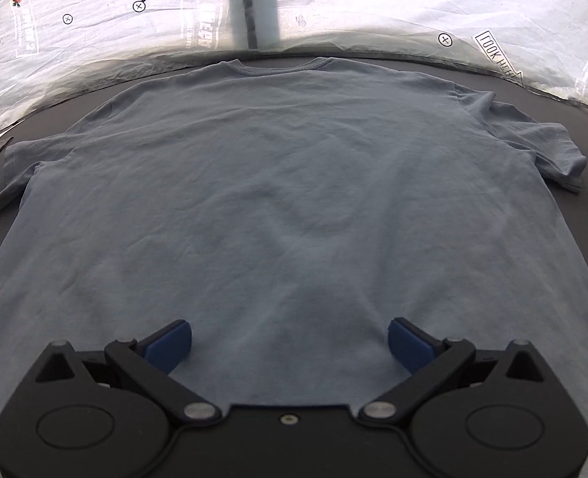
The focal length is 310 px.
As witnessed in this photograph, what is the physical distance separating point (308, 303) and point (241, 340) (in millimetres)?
39

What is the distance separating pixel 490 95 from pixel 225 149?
1.112ft

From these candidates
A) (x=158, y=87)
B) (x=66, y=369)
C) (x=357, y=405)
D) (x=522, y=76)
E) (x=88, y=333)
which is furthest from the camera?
(x=522, y=76)

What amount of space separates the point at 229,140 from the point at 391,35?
408 millimetres

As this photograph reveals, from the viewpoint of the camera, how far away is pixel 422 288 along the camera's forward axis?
161 millimetres

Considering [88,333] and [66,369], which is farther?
[88,333]

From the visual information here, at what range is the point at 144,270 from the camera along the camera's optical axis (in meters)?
0.178

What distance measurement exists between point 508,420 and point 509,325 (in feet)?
0.416

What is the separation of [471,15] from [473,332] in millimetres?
575

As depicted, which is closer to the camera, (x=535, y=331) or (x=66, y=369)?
(x=66, y=369)

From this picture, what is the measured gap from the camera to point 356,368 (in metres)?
0.133

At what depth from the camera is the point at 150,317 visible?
15.5 cm

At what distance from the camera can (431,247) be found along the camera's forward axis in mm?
180

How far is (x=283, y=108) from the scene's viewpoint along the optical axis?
12.39 inches

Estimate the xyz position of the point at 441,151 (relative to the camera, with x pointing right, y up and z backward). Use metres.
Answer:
(0.135, 0.081, -0.252)

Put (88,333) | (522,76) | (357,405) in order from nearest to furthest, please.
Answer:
(357,405), (88,333), (522,76)

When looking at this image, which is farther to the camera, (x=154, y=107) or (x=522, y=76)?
(x=522, y=76)

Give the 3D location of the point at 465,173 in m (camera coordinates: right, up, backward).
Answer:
(0.146, 0.057, -0.230)

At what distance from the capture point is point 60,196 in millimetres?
248

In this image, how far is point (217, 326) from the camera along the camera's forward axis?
0.152 meters

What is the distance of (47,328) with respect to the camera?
151 mm

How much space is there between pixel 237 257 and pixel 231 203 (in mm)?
49

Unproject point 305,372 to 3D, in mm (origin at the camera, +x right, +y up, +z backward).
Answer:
(6, -62, -134)
